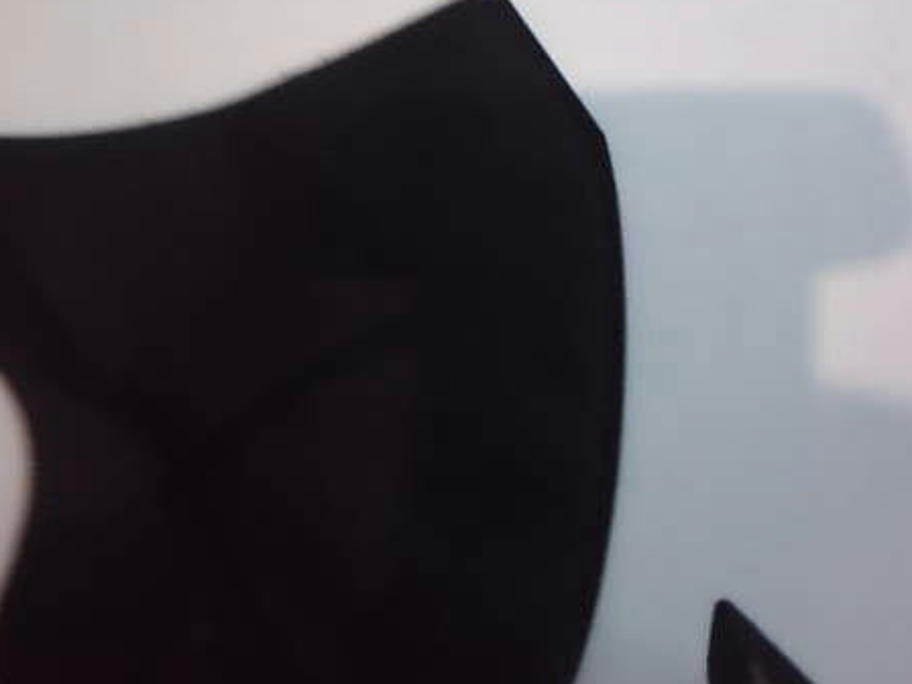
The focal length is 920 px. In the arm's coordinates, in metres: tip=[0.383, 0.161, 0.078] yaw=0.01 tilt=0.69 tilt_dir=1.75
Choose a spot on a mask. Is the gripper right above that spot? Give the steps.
Mask: at (336, 428)
Where the gripper would land: (403, 555)
Gap right in the picture ≈ -0.010 m
Gap up in the picture ≈ 0.018 m
Picture right, in the arm's axes = (cos(yaw), sin(yaw)) = (cos(0.01), sin(0.01)) = (1.000, 0.010)
Picture up, in the arm's axes = (-sin(yaw), cos(yaw)) = (-0.010, 1.000)
Move = gap right * picture right + gap up * picture up = -0.010 * (1.000, 0.010) + 0.018 * (-0.010, 1.000) = (-0.010, 0.018) m
New position = tip + move = (0.383, 0.161) + (-0.010, 0.018) = (0.373, 0.179) m
Length of the move = sqrt((-0.010)^2 + 0.018^2) = 0.021 m
Lined up (within 0.02 m)? 0.021 >= 0.02, so no
